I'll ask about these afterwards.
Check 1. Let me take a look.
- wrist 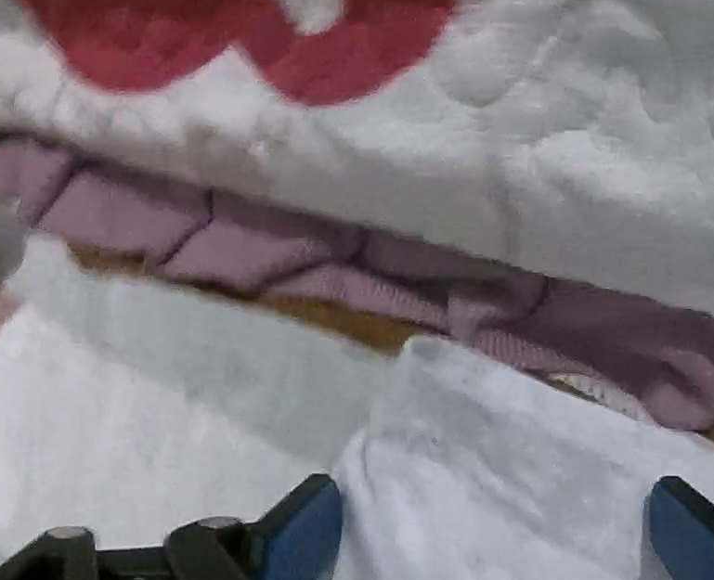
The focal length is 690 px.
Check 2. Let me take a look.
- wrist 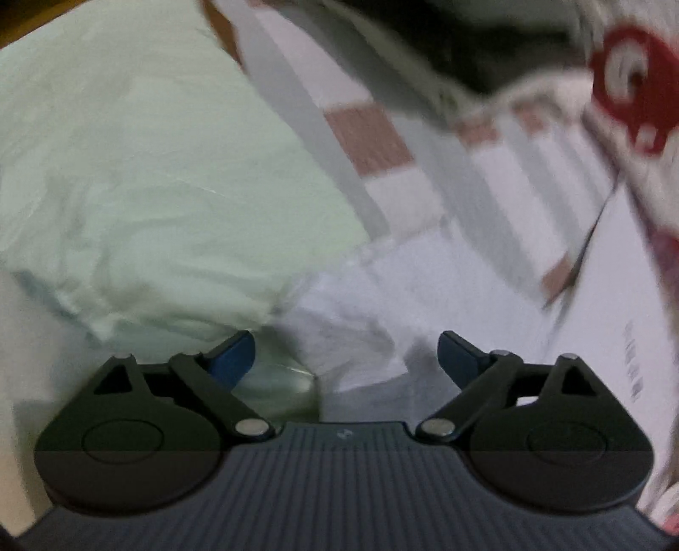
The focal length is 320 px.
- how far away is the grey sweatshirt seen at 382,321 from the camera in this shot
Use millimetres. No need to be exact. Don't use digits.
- one hundred seventy-eight millimetres
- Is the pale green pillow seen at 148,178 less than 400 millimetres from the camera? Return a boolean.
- true
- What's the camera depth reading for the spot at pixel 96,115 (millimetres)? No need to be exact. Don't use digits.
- one hundred forty-nine millimetres
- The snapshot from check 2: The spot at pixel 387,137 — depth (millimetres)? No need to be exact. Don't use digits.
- two hundred forty millimetres
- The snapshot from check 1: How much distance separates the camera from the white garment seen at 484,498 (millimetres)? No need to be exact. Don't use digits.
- one hundred fifty-six millimetres
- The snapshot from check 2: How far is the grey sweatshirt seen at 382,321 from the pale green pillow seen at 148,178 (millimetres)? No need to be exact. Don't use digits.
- one hundred fifty-nine millimetres
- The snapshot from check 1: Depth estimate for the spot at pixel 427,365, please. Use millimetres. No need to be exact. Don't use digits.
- one hundred seventy-six millimetres
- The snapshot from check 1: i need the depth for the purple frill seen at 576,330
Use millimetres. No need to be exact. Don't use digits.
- one hundred sixty-three millimetres
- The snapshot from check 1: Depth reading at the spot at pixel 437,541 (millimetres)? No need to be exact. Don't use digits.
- one hundred fifty millimetres
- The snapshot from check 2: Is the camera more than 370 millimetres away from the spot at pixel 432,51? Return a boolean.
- false
